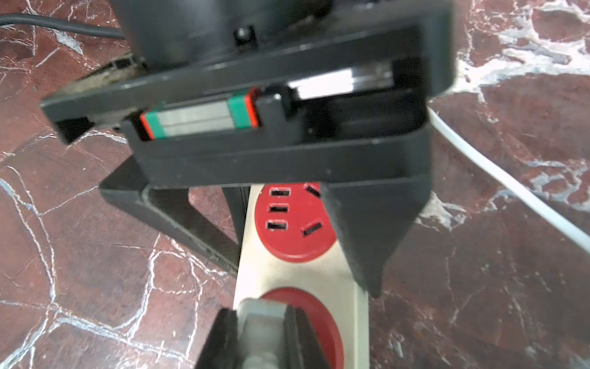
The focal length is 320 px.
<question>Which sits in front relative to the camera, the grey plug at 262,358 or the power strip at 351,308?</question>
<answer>The grey plug is in front.</answer>
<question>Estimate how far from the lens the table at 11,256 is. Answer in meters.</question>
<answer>0.180 m, roughly.</answer>
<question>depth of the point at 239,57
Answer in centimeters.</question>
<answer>About 5.9 cm.</answer>
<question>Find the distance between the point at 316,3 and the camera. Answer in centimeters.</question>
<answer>Estimated at 6.7 cm.</answer>
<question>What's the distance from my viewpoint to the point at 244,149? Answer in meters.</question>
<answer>It's roughly 0.070 m from the lens.</answer>
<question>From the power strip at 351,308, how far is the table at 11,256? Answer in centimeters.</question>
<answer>About 20.2 cm, straight-line.</answer>
